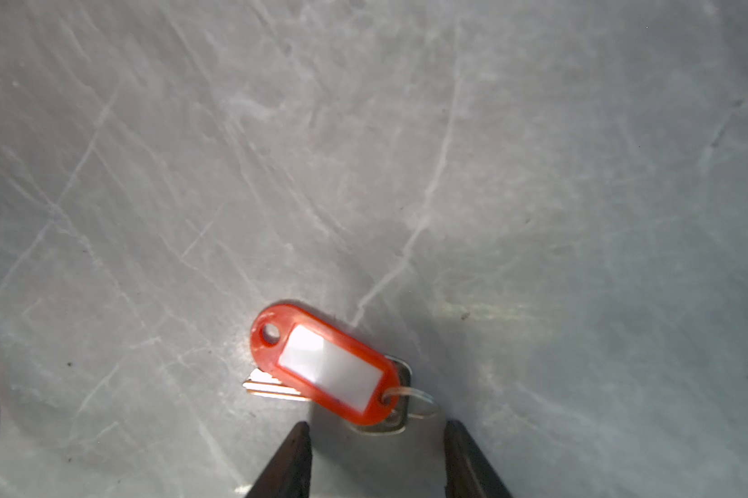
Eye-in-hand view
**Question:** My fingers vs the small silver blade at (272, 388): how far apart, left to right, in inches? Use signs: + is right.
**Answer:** -1.3

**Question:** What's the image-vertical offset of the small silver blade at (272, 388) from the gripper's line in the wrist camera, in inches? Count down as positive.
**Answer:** -0.4

